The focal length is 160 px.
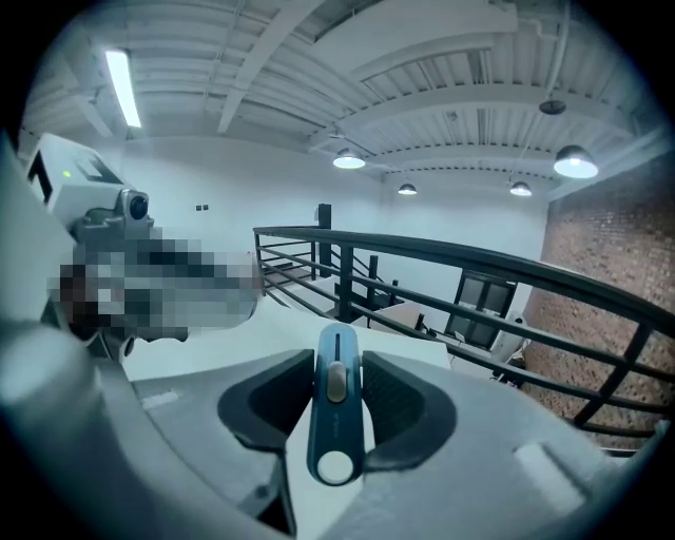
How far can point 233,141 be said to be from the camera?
7.012 feet

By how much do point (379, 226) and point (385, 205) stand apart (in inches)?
36.92

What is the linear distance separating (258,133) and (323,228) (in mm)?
2443

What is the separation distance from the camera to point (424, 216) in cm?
522.0

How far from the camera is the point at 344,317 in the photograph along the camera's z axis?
95.2 cm

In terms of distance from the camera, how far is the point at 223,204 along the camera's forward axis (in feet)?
7.865

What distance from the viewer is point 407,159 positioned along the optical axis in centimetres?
347.2

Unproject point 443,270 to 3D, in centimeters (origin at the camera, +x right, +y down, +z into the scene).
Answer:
(381.5, -3.2, 521.9)

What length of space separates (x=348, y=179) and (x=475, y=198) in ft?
13.499

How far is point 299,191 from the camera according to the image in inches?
134.04

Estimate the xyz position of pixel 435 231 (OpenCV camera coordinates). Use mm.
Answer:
(3437, -1430, 5119)

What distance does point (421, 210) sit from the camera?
17.167ft

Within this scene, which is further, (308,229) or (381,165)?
(381,165)

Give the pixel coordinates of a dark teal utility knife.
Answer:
[335, 406]

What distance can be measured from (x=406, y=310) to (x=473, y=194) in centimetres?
433.8

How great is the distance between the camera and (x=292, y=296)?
1443 mm

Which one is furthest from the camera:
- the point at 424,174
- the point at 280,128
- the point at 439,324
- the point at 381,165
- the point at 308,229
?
the point at 439,324

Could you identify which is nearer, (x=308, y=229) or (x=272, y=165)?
(x=308, y=229)
